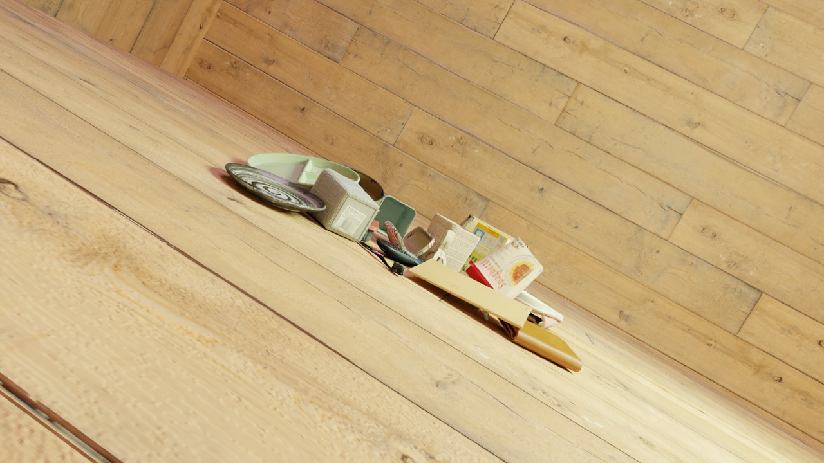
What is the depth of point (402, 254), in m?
1.11
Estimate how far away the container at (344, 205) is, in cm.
107.1
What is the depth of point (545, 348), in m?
0.99
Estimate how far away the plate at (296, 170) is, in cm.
120.4
